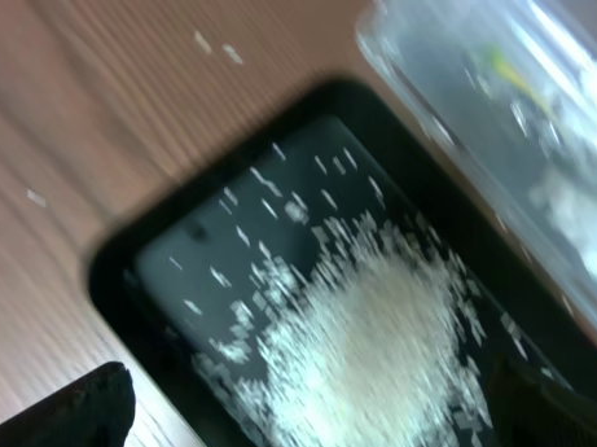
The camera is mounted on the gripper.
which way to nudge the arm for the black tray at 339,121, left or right right
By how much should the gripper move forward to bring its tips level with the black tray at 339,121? 21.1 centimetres
